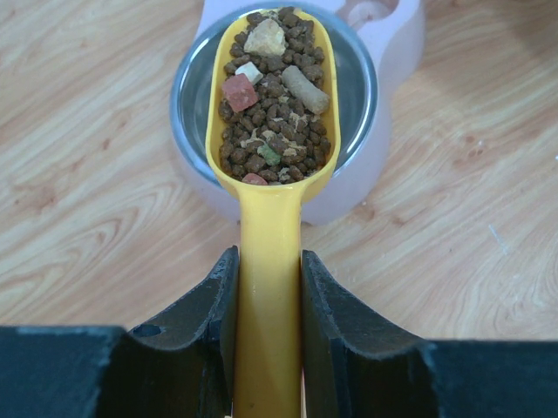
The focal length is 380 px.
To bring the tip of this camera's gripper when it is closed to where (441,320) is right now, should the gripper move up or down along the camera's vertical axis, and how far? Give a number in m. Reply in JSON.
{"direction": "down", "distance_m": 0.055}

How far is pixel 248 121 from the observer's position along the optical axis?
0.177 metres

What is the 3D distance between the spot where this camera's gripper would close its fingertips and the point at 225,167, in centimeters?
4.8

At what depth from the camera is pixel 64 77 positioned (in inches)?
13.02

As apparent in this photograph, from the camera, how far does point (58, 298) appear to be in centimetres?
29.5

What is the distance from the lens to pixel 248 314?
119mm

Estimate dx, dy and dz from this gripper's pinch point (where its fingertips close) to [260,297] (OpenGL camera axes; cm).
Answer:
(-0.4, -1.0, 2.7)

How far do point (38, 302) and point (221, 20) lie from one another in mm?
257

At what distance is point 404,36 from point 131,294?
0.267 meters

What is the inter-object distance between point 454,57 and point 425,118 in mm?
53

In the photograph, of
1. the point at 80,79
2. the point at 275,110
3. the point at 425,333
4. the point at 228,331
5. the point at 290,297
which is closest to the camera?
the point at 228,331

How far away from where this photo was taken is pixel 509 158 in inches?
10.31

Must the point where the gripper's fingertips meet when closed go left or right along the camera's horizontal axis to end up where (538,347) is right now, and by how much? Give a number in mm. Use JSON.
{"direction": "right", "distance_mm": 26}

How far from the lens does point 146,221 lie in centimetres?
29.5

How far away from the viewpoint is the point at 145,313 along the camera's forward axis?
282 millimetres

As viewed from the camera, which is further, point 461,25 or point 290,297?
point 461,25

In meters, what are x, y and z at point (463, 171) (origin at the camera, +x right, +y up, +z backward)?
(0.130, 0.026, -0.265)

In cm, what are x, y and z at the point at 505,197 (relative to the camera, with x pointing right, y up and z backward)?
(15.5, 0.8, -25.8)

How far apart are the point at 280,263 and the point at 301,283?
0.033 ft

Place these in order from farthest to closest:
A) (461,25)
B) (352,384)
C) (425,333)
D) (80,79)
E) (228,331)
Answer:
(80,79) → (461,25) → (425,333) → (228,331) → (352,384)

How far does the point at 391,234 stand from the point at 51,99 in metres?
0.308

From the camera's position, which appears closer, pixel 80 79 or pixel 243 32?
pixel 243 32

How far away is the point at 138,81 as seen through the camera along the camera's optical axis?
31.9cm

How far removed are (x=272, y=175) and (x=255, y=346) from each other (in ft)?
0.256

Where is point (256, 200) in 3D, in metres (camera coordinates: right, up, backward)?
(-0.008, 0.003, -0.141)

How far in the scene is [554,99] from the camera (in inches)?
10.41

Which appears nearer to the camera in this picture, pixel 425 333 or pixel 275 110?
pixel 275 110
